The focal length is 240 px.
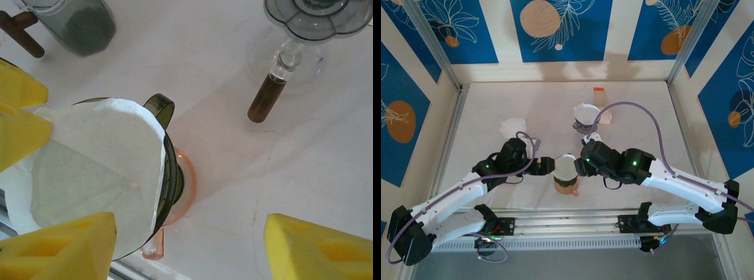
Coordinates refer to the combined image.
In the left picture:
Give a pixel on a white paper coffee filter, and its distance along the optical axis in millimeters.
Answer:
(96,169), 195 millimeters

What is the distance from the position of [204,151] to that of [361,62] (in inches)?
9.26

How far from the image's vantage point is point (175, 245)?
295mm

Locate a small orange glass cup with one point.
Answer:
(188, 182)

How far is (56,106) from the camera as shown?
0.36m

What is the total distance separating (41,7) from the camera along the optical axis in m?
0.28

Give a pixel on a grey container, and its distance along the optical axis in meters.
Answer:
[83,22], 0.312 meters

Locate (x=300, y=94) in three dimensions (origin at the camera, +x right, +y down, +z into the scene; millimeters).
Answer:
(148, -60, 313)

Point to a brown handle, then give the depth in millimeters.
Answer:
(265, 99), 251 millimeters

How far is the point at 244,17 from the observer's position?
0.35 m

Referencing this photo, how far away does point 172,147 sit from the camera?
0.505 ft

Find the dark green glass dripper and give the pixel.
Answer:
(169, 169)

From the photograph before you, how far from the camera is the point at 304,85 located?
31.4 cm

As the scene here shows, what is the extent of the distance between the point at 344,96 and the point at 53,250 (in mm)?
347

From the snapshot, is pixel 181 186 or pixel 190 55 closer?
pixel 181 186

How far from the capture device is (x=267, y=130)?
30.9 centimetres

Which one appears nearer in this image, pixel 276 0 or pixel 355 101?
pixel 276 0

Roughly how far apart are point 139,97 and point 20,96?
0.16 m

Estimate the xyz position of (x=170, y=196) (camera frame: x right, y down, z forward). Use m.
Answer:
(-0.010, 0.035, 0.148)

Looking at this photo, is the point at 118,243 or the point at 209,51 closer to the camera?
the point at 118,243

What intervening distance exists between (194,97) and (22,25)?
239mm

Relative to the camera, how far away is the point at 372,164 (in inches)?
11.19
